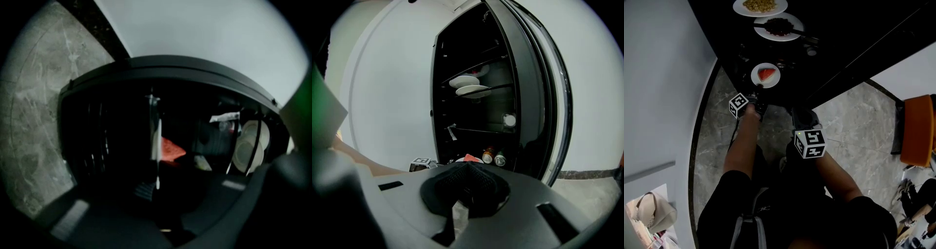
**Please report the distance between the lens and the surface at (200, 160). Give it in cm. Format: JSON**
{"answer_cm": 32.0}

